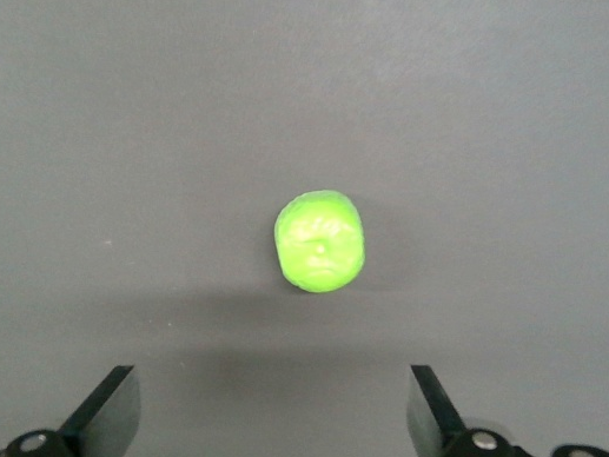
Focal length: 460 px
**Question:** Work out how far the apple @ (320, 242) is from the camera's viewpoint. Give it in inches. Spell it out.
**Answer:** Twelve inches.

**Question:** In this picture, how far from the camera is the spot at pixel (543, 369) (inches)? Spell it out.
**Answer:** Fifteen inches.

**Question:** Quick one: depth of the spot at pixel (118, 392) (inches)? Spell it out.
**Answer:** Five inches.

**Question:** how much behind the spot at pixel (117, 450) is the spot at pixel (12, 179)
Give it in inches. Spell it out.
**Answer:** Nine inches.

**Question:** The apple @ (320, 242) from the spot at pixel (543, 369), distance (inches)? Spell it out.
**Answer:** Nine inches.

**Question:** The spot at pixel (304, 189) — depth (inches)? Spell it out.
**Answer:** Fifteen inches.

